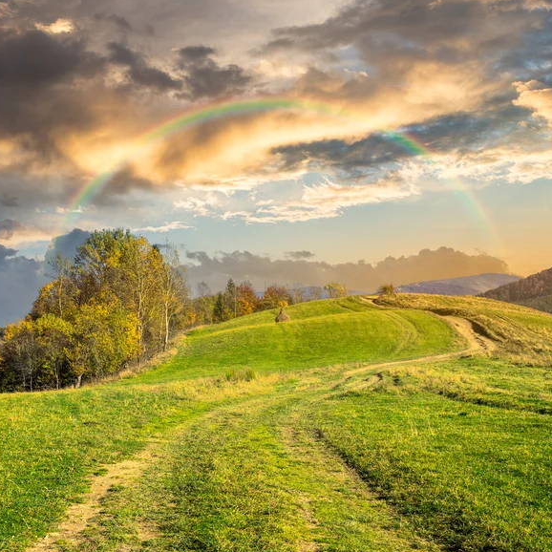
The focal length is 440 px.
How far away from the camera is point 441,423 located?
21.2m

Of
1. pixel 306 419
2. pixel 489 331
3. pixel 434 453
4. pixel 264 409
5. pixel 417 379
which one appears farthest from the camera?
pixel 489 331

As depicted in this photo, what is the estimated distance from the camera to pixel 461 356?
196 feet

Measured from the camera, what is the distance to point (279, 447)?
19.7 m

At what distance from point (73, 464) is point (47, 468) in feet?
3.17

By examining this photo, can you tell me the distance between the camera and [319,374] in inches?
2189

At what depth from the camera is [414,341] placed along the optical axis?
7842cm

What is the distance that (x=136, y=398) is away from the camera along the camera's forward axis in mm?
30863

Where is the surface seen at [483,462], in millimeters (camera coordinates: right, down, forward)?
(7041, 6341, 14948)

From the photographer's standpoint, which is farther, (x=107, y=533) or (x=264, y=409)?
(x=264, y=409)

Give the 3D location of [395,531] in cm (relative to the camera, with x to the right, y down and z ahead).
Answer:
(299, 637, 1098)

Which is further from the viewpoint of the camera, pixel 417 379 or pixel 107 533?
pixel 417 379

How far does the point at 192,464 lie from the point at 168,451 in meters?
3.09

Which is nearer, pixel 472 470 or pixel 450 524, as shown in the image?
pixel 450 524

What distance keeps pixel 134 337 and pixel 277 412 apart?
4818 cm

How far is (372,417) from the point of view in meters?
24.3

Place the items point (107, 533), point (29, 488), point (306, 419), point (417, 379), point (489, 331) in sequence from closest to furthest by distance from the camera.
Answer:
point (107, 533)
point (29, 488)
point (306, 419)
point (417, 379)
point (489, 331)

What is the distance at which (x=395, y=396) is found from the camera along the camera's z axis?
30855 millimetres

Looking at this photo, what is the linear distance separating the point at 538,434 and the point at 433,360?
142 feet

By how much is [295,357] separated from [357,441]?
55640 mm

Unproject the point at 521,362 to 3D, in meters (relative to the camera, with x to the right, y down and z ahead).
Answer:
(27.57, 9.73, 49.46)

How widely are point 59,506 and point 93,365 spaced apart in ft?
224

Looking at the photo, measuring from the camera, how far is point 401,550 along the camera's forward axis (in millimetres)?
9899
